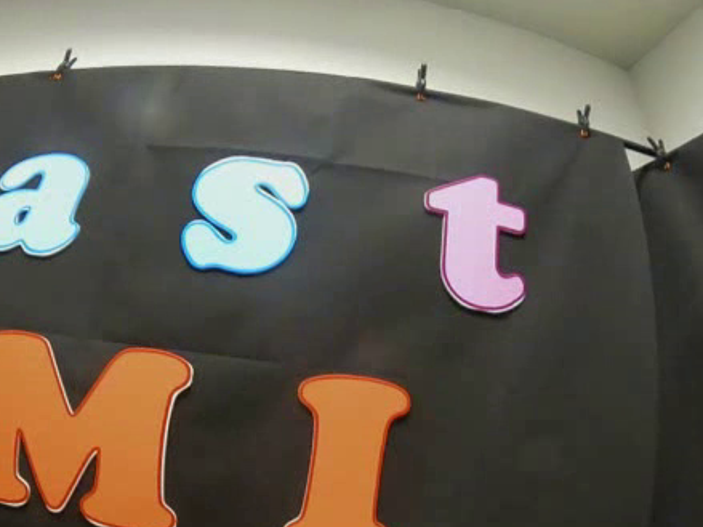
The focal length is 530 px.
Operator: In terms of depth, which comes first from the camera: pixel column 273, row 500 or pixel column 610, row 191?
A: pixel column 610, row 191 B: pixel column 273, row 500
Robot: B
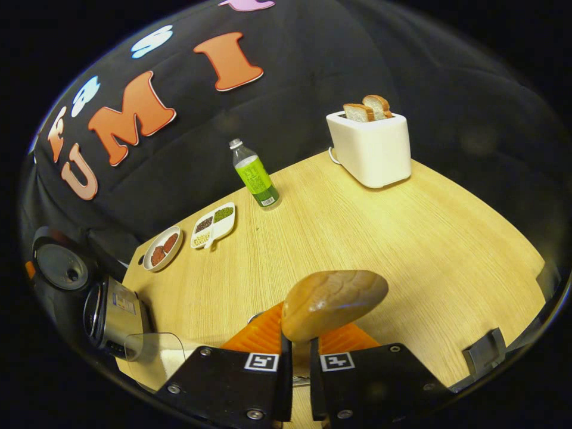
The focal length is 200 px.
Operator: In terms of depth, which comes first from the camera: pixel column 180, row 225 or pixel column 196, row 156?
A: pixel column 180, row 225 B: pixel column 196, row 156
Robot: B
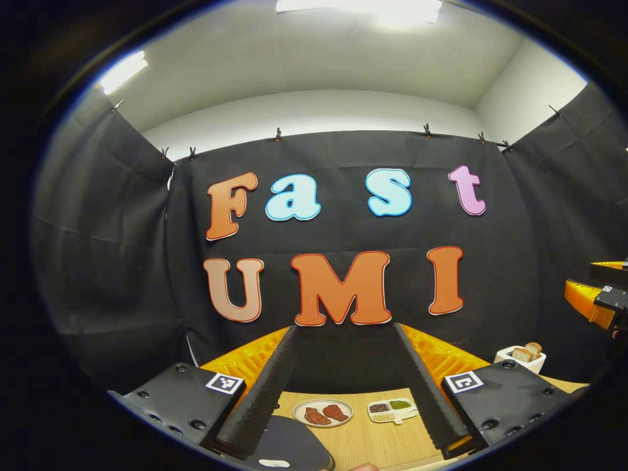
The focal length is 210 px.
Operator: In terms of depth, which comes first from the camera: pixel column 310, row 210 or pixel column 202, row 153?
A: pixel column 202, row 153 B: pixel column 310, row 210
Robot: B
